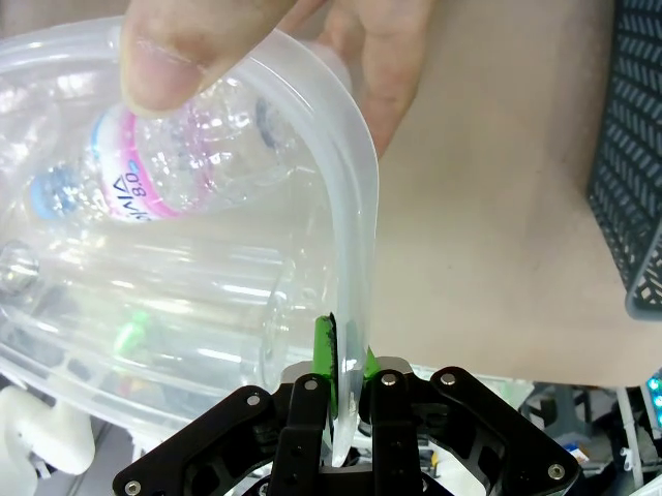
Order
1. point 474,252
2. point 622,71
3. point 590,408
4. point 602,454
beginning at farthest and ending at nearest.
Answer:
point 602,454 > point 590,408 > point 474,252 > point 622,71

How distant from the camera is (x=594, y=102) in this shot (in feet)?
0.732

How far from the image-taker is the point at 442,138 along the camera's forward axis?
0.276 metres

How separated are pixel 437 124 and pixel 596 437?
2.666 meters

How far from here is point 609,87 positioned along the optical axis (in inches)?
8.31

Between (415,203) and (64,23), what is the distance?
0.398 m

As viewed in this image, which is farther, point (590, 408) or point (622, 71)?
point (590, 408)

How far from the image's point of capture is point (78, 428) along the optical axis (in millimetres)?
570

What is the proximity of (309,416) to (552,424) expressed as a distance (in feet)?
6.040

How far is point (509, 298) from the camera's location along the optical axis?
1.165 ft

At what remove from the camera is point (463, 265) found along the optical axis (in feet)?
1.125

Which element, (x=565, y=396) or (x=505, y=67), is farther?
(x=565, y=396)

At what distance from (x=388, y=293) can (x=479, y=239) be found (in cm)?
11.1

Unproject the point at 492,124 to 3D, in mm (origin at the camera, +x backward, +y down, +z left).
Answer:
(-258, -101, -124)

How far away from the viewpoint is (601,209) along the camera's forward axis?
0.230 m

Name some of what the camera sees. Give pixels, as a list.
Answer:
- pink-labelled bottle (167, 175)

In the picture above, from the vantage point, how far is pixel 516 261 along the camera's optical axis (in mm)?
328

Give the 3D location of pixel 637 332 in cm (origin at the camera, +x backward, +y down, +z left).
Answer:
(-34.3, 9.3, -37.4)
